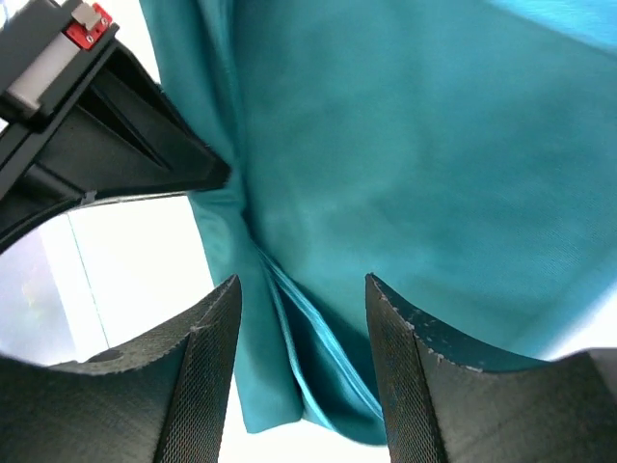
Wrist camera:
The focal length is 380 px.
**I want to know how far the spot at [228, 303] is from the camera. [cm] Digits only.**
12.2

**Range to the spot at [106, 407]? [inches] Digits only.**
2.1

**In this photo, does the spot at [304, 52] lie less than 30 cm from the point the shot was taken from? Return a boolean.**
true

